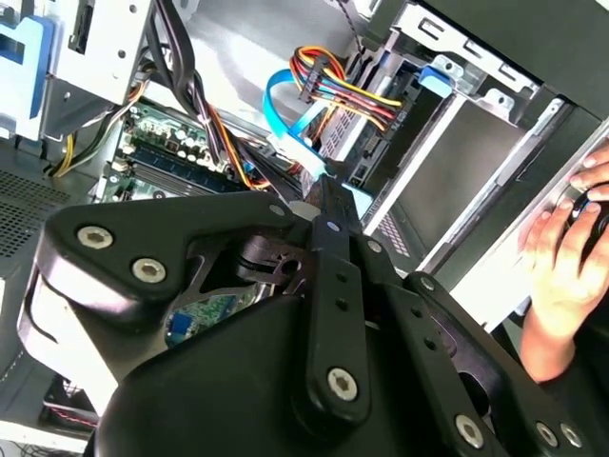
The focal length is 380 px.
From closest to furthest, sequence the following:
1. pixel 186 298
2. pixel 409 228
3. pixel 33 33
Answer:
pixel 186 298, pixel 33 33, pixel 409 228

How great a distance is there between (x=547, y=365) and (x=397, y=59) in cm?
53.7

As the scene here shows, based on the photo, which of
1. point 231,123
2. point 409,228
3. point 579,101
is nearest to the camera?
point 579,101

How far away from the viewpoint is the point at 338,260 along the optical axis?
99mm

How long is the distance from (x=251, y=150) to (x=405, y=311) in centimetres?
23.7

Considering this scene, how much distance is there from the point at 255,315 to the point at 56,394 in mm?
333

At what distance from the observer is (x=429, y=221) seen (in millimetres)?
291

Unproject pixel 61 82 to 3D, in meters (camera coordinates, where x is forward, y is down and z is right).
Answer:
(0.191, -0.074, -0.124)

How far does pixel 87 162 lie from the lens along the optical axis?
0.357 m

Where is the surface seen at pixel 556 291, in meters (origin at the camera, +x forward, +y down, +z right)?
(0.429, 0.075, 0.291)

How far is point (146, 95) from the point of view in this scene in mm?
327

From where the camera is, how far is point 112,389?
6.3cm

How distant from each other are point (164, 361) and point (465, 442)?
5.2 centimetres

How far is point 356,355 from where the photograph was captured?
71mm

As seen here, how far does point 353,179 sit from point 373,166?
0.045ft

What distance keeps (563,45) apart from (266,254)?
17.0 cm

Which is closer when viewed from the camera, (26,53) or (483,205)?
(26,53)

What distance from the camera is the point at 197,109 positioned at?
0.275 metres

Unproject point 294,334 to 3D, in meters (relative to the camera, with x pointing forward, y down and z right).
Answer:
(0.079, 0.023, -0.002)

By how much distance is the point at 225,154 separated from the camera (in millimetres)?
303

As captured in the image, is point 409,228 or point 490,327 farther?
point 490,327

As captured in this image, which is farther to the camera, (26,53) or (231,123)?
(231,123)

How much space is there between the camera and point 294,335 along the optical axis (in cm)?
7.9
